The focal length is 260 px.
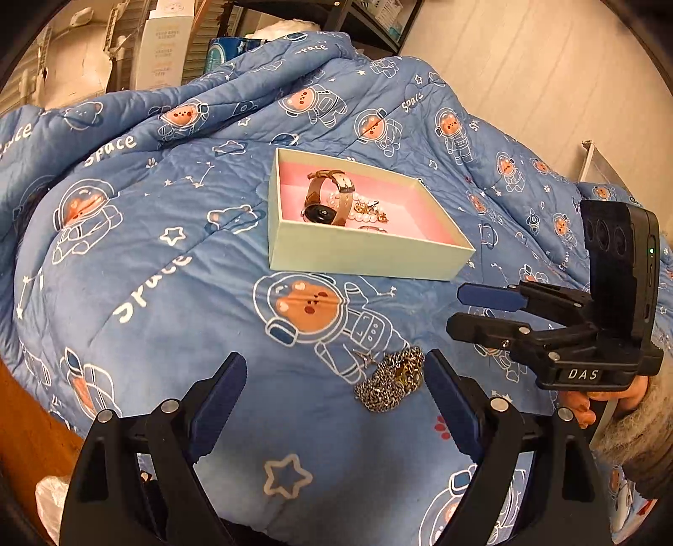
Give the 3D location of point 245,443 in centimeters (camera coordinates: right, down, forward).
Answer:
(-4.7, 8.3, 10.9)

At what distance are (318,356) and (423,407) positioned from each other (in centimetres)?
8.2

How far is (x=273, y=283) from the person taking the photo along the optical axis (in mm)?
188

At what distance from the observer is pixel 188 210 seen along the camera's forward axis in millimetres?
207

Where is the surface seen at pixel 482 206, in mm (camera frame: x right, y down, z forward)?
(340, -177, 510)

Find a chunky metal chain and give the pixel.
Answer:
[392, 379]

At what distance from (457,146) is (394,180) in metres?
0.30

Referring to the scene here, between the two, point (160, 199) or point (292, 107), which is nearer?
point (160, 199)

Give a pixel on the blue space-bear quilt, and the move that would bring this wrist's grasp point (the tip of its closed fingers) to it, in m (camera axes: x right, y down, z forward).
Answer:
(168, 259), offset (-0.125, -0.052, 0.034)

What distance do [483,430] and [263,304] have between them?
149 mm

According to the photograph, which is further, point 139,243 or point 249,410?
point 139,243

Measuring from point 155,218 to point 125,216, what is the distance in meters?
0.03

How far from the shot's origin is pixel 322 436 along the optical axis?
125 millimetres

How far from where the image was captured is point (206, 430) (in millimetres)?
68

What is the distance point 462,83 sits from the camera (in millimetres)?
936

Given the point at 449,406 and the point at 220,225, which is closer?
the point at 449,406

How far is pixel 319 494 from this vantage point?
0.10 meters

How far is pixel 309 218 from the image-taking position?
254mm

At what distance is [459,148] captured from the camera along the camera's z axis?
0.48 meters

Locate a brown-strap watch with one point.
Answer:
(325,197)
